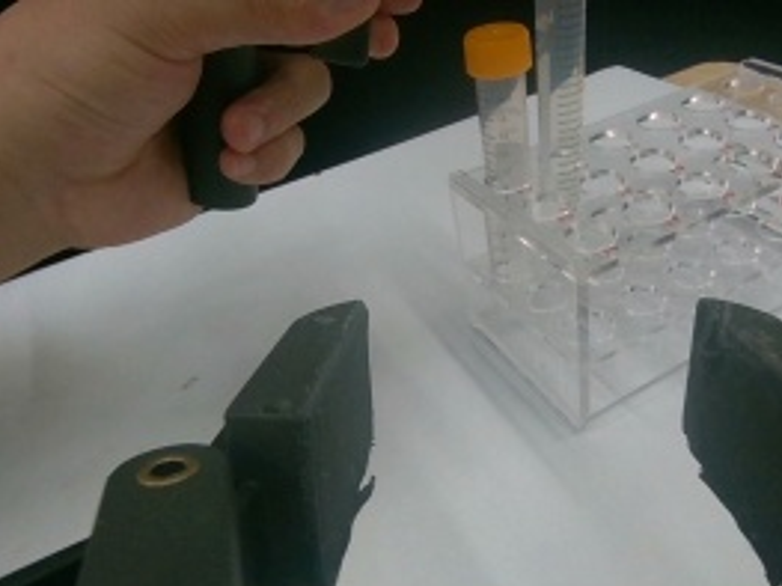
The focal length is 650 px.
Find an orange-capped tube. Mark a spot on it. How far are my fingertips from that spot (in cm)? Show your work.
Where the fingertips would meet: pixel (535, 394), depth ≈ 11.2 cm
Orange-capped tube: pixel (495, 43), depth ≈ 19.9 cm
Forward = object depth - fingertip depth = 19.9 - 11.2 = 8.7 cm
Right of the fingertips ≈ -0.5 cm
Down from the fingertips ≈ -10.3 cm
Straight-line distance = √(forward² + right² + down²) = √(8.7² + (-0.5)² + (-10.3)²) = 13.5 cm
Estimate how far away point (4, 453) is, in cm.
26.1
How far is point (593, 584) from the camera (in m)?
0.195
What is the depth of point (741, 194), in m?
0.215
